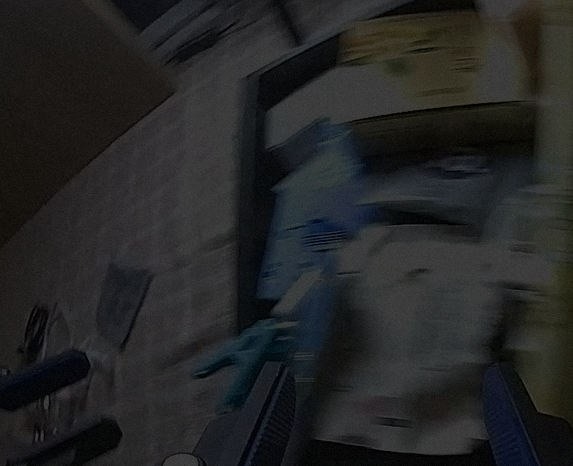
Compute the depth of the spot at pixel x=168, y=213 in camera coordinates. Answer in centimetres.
In camera coordinates, the spot at pixel x=168, y=213 has a depth of 45.1 cm.
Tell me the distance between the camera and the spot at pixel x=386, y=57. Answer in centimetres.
The spot at pixel x=386, y=57 sits 27.0 cm from the camera.
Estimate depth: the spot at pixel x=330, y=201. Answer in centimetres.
Relative to the camera, the spot at pixel x=330, y=201 sits at a depth of 24.0 cm.
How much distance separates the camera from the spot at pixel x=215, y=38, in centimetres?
The spot at pixel x=215, y=38 is at a depth of 54.0 cm.
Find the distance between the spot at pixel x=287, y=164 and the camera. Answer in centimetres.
The estimated depth of the spot at pixel x=287, y=164 from the camera is 33.0 cm.
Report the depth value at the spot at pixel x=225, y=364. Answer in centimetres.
The spot at pixel x=225, y=364 lies at roughly 25.8 cm from the camera.
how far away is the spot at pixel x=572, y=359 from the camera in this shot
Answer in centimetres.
The image puts the spot at pixel x=572, y=359 at a depth of 11.9 cm.
